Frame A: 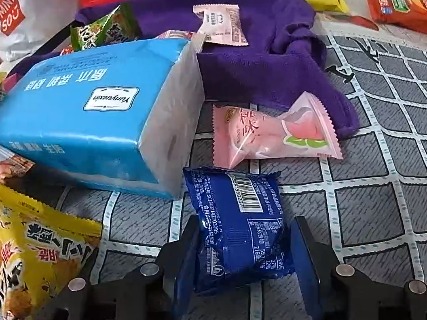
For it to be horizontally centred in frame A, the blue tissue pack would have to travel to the right.
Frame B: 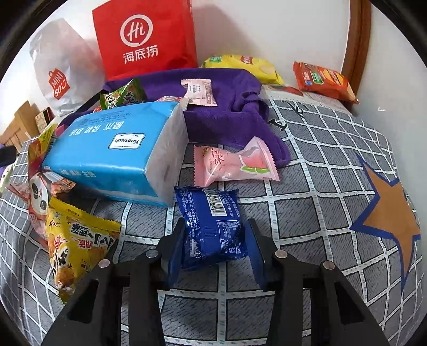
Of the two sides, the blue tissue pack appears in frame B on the left.
